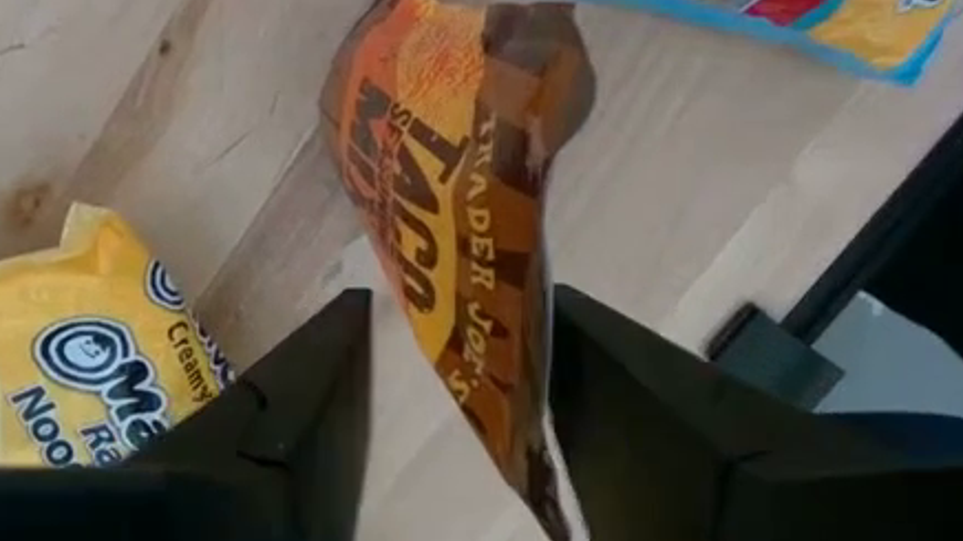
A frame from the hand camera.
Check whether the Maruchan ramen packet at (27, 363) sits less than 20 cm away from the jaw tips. Yes.
